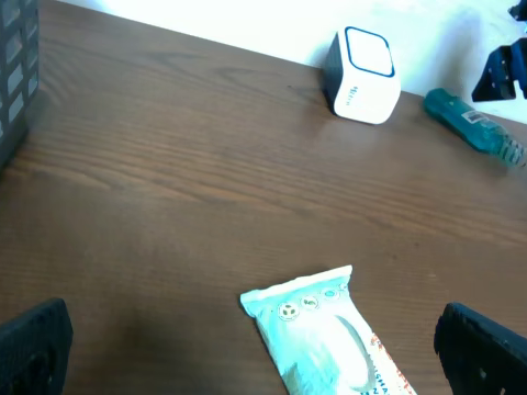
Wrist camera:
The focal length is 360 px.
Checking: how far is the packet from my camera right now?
The camera is 20.5 centimetres from the packet.
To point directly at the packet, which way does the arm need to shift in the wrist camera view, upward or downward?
It's down.
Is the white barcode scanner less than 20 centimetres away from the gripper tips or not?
nope
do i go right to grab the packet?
yep
